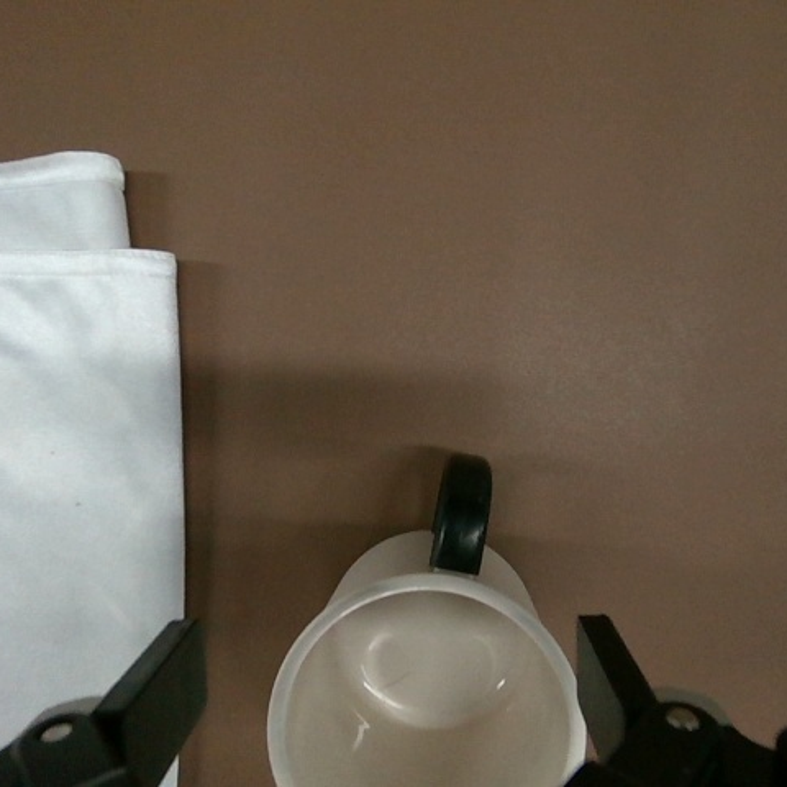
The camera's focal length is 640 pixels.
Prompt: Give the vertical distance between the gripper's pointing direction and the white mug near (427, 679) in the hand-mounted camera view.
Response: Target offset 7.2 cm down.

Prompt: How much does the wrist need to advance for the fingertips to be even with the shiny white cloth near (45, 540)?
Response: That'd be 11.0 cm.

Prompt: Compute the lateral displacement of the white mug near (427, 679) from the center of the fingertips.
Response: About 0.9 cm to the right.

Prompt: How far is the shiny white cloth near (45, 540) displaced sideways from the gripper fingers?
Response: 15.7 cm to the left, approximately.

